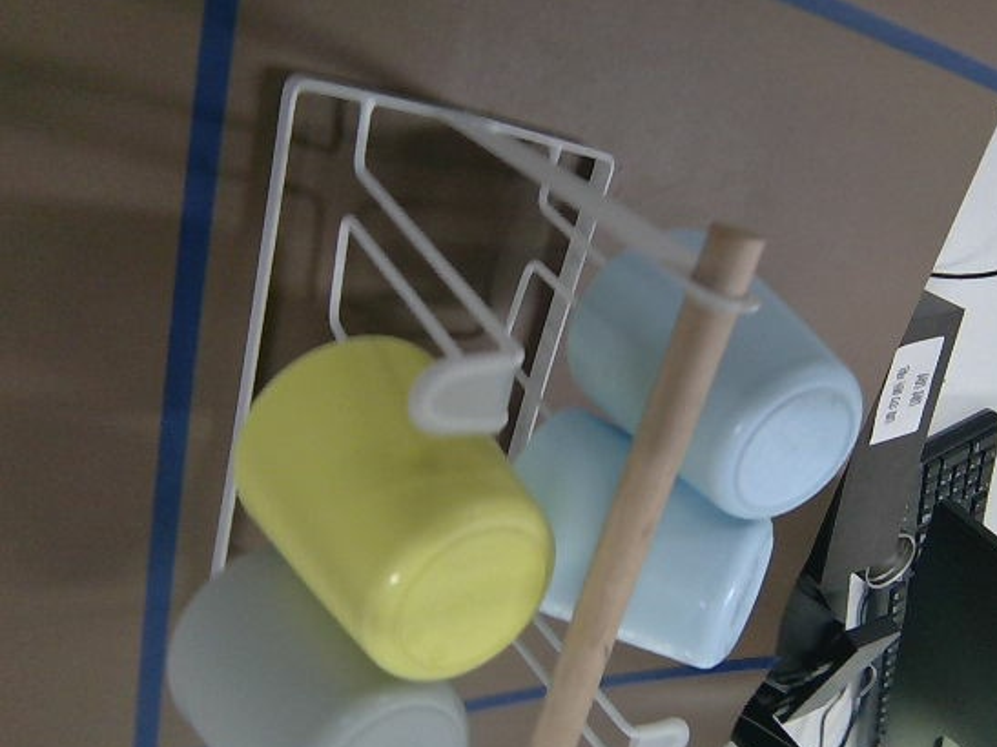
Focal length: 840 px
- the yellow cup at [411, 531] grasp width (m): 0.06
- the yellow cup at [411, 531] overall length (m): 0.10
